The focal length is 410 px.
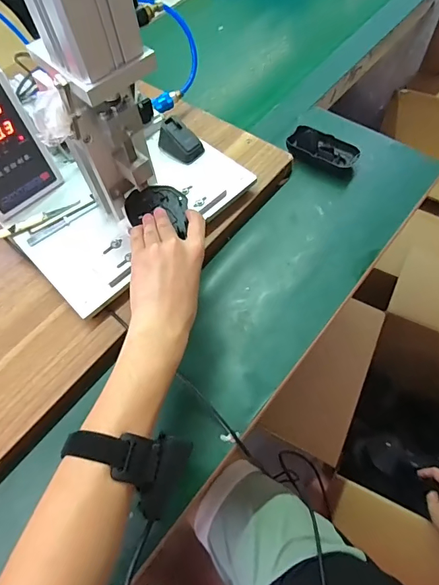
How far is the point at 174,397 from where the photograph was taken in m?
0.47

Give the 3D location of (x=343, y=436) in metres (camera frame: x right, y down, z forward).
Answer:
(0.231, 0.268, 0.778)

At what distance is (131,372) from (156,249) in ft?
0.40

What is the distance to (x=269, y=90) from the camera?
0.74 meters

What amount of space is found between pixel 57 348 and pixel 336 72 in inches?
26.62

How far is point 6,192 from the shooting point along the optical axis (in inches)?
21.10

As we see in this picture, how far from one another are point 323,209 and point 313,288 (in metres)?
0.13

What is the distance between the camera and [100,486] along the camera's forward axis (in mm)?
321

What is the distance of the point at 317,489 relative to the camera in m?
0.76

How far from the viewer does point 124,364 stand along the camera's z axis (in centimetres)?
37.4

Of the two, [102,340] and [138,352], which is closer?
[138,352]

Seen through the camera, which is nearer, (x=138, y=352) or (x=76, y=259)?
(x=138, y=352)

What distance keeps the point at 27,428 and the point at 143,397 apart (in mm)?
190

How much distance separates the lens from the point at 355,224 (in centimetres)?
57.5

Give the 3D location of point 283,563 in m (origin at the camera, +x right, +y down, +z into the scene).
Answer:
(0.078, 0.329, 0.515)

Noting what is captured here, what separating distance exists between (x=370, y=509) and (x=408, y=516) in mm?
61

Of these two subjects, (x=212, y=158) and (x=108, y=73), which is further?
(x=212, y=158)

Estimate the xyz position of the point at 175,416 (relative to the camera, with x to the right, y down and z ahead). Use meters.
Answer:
(-0.049, 0.139, 0.468)

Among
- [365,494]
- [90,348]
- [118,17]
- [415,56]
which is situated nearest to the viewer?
[118,17]

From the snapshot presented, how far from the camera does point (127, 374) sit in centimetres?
36.6

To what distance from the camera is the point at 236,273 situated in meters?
0.56

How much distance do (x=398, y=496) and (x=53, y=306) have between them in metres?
0.71

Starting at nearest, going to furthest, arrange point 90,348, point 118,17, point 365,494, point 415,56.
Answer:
point 118,17
point 90,348
point 365,494
point 415,56
